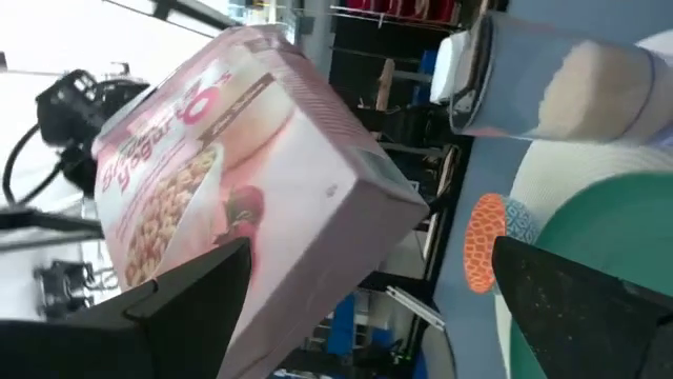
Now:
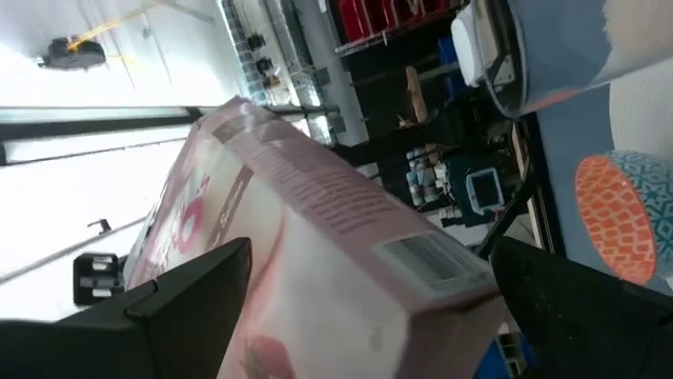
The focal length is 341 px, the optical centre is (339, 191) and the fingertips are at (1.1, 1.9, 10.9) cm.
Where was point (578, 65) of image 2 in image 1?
[514, 120]
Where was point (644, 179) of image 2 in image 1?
[515, 221]
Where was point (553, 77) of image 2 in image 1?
[495, 119]
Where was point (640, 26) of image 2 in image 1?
[560, 113]
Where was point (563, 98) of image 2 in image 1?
[496, 135]
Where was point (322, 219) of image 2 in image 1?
[320, 121]
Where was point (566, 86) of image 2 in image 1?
[501, 128]
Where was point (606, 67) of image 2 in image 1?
[532, 131]
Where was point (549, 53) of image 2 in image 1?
[498, 104]
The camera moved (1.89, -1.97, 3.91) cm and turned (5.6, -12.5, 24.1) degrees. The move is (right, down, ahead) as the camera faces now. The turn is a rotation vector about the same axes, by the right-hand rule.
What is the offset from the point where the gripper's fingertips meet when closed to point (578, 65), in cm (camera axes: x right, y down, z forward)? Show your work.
In image 1: (514, 120)
Lens distortion: small, but the shift is too small to rely on once the turn is undone
Estimated depth ≈ 16.2 cm
Right of the camera = (x − centre x) × depth / focal length = (578 − 339) × 16.2 / 341 = 11.4 cm
Down from the camera = (y − centre y) × depth / focal length = (65 − 191) × 16.2 / 341 = -6.0 cm
From the fingertips = (right, down, depth) − fingertips = (11.4, -6.0, 16.2) − (1.1, 1.9, 10.9) = (10.3, -7.9, 5.3) cm
Would closing now pinch that exact spot? no
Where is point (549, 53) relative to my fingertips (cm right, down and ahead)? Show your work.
In image 1: (498, 104)
Lens distortion: small
Corrected for the turn = (498, 104) rotated by (-5.6, 12.5, -24.1) degrees = (541, 51)
Shift in x = 541 − 549 = -8 px, too small to triangulate
Estimated depth ≈ 15.8 cm
Right of the camera ≈ 9.9 cm
Down from the camera ≈ -6.5 cm
From the fingertips = (right, down, depth) − fingertips = (9.9, -6.5, 15.8) − (1.1, 1.9, 10.9) = (8.8, -8.4, 4.9) cm
Would closing now pinch that exact spot? no
